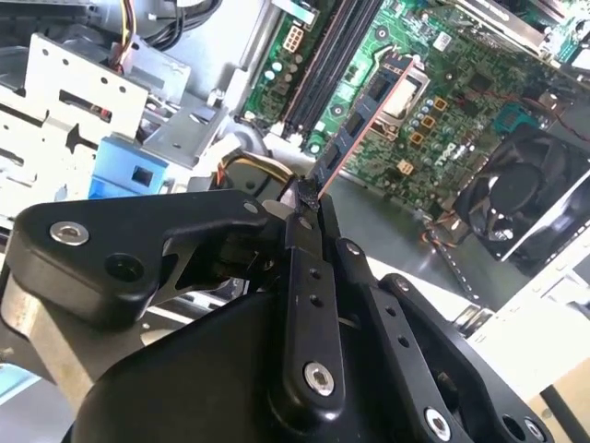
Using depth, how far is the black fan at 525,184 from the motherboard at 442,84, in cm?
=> 12.3 centimeters
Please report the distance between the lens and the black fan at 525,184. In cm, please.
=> 27.7 centimeters
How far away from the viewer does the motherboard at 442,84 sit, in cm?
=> 33.9 centimeters
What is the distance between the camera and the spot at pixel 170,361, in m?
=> 0.061 meters
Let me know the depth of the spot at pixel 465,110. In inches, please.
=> 13.8 inches
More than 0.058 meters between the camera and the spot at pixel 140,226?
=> yes
